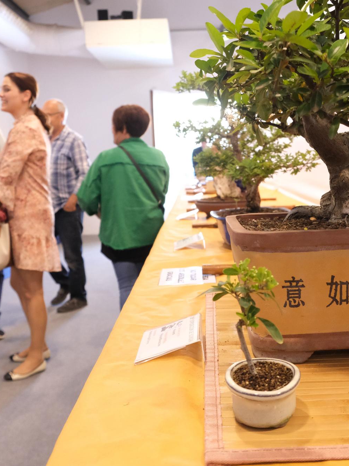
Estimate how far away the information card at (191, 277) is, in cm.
124.4
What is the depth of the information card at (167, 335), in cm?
80.2
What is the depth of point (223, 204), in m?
1.995
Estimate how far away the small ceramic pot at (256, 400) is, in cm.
52.9
